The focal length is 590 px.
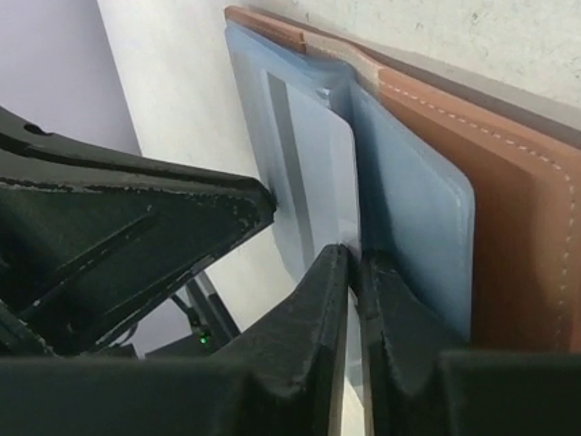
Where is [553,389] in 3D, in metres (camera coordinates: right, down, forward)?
(0.015, 0.010, 0.031)

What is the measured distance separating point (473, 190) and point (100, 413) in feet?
0.257

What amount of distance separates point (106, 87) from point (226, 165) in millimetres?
441

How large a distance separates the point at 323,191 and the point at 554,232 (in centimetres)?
7.1

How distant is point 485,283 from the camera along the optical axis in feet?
0.360

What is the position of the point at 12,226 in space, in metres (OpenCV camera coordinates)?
(-0.082, 0.002, 0.186)

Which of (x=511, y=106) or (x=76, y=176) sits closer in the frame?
(x=511, y=106)

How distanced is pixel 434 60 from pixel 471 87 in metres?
0.013

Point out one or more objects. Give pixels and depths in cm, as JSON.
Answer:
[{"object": "holder", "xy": [526, 218], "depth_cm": 9.3}]

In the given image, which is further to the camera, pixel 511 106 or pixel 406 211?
pixel 406 211

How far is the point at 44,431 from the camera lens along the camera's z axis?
0.109ft

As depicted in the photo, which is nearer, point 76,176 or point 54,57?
point 76,176

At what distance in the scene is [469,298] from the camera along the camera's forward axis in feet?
0.345

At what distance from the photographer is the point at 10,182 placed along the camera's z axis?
0.176 m

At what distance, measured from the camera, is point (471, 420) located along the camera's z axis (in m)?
0.034

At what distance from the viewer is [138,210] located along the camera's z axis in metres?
0.191

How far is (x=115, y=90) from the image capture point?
70.6 cm

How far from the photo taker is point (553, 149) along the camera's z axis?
8.4 cm
